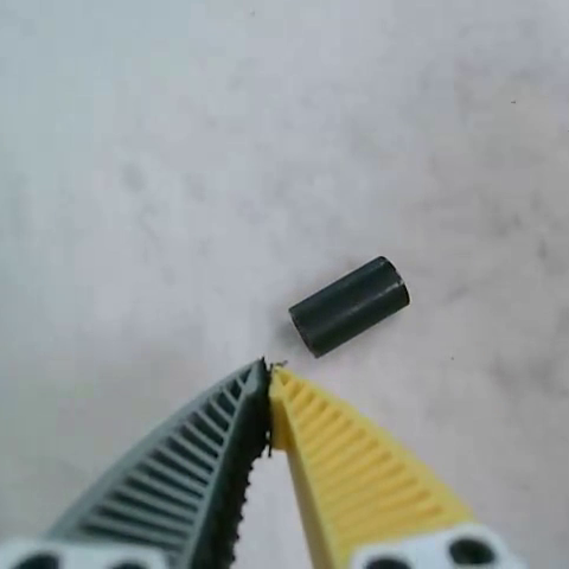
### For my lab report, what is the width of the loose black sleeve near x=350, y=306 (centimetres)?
Approx. 1.8 centimetres.

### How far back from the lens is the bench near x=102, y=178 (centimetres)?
Approx. 20.0 centimetres.

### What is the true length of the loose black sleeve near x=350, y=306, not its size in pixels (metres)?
Approx. 0.037 metres.

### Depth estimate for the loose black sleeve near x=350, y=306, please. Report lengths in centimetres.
Approx. 16.7 centimetres.

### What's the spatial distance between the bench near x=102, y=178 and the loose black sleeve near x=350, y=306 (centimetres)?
Approx. 10.7 centimetres.

